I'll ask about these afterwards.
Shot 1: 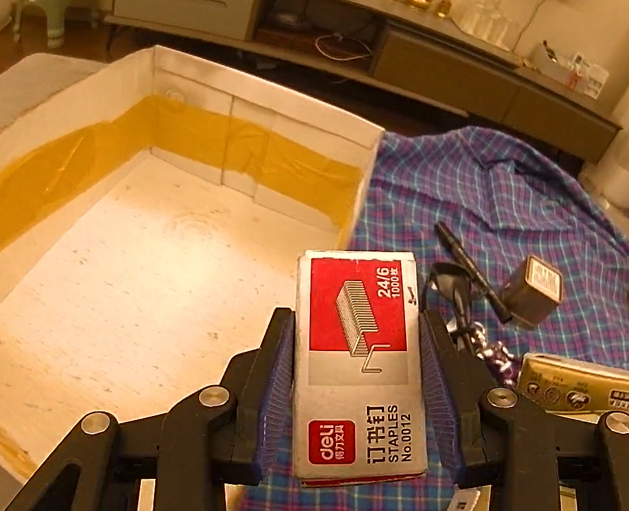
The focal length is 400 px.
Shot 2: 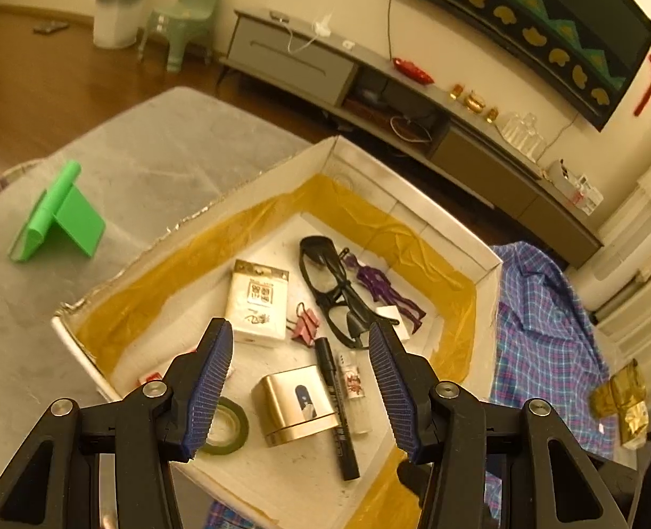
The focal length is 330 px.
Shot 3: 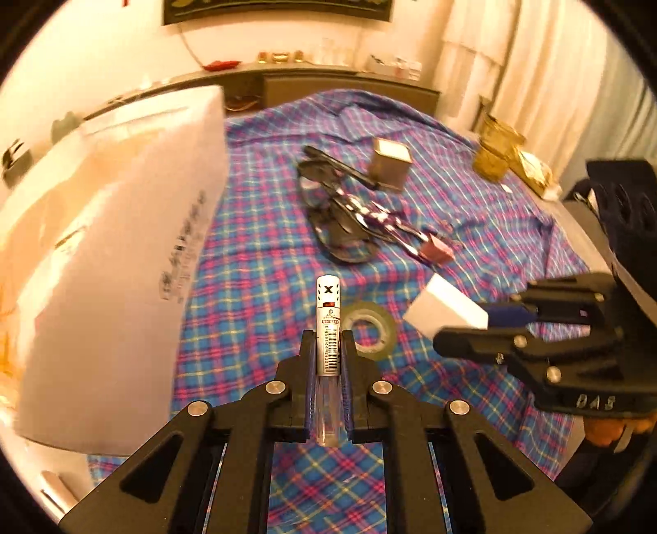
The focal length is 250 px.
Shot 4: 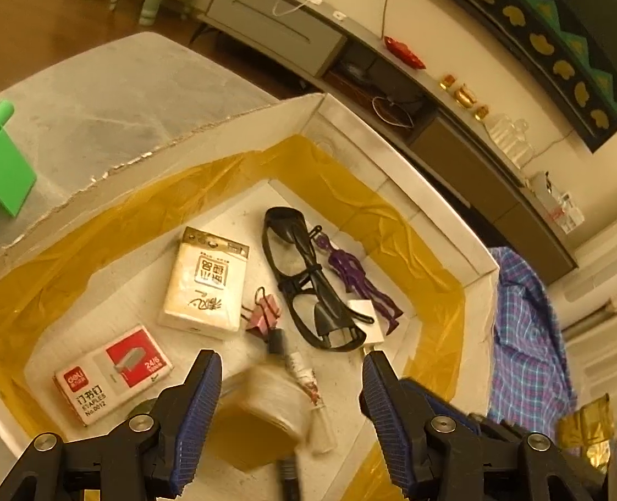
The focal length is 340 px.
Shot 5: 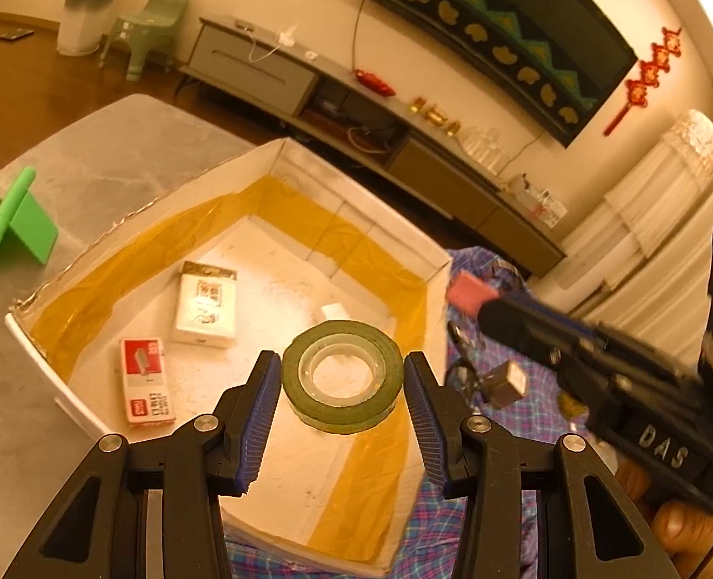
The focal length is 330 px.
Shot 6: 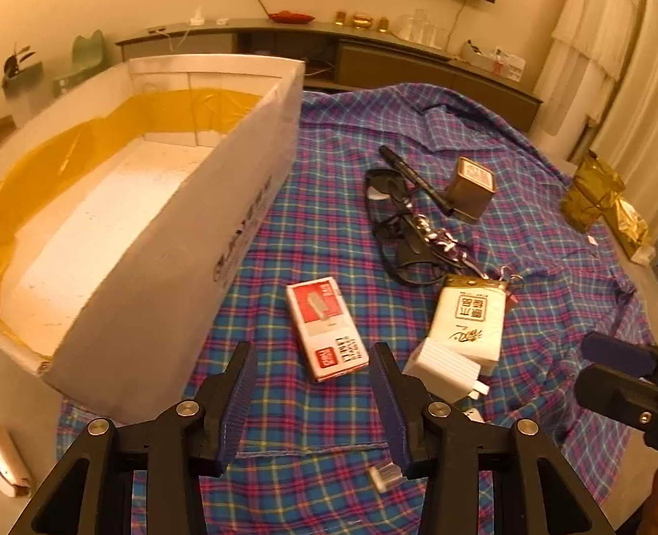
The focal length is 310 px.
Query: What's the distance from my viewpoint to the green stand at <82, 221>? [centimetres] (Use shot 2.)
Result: Roughly 25.0 cm
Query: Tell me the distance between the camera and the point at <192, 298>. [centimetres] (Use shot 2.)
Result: Roughly 27.3 cm
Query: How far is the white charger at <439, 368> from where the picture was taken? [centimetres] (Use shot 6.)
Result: Roughly 17.2 cm
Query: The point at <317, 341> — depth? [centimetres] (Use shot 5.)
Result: Roughly 13.3 cm
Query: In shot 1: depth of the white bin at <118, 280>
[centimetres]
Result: Roughly 29.2 cm
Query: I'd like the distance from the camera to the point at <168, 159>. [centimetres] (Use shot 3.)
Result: Roughly 12.5 cm
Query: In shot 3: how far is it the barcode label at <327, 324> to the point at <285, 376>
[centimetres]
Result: Roughly 3.3 cm
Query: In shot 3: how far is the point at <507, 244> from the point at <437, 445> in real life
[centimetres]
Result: Roughly 29.7 cm
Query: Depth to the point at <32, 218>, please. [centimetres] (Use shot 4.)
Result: Roughly 20.3 cm
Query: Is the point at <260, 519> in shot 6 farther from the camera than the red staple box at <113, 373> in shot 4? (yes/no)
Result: No
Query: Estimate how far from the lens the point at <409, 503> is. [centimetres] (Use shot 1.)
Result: Roughly 23.0 cm
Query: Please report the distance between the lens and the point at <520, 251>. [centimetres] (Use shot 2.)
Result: Roughly 55.9 cm
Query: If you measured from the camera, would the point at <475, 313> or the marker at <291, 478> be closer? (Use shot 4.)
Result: The marker at <291, 478>
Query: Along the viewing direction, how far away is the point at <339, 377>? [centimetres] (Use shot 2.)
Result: Roughly 29.6 cm
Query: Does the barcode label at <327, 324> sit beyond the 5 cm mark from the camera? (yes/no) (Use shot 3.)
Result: Yes
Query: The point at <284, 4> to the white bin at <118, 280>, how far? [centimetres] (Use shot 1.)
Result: Roughly 164.6 cm
